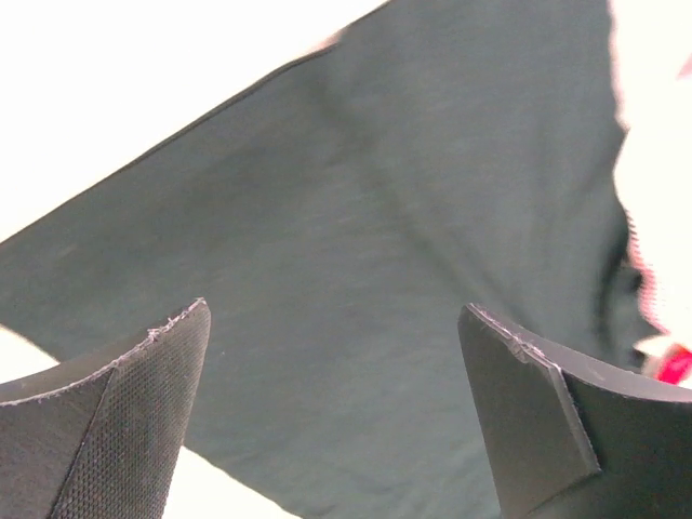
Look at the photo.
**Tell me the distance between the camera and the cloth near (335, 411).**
12.6 inches, roughly.

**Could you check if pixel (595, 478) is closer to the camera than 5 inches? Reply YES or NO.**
YES

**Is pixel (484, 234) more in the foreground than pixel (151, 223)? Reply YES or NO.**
NO

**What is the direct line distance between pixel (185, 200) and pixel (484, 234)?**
roughly 9.0 inches

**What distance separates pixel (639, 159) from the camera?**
Roughly 16.5 inches from the viewpoint.

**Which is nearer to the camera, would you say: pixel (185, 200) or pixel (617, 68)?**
Pixel (185, 200) is closer.

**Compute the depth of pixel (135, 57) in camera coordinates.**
Approximately 7.5 inches.

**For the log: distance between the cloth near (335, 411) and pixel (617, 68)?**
I get 14.6 inches.

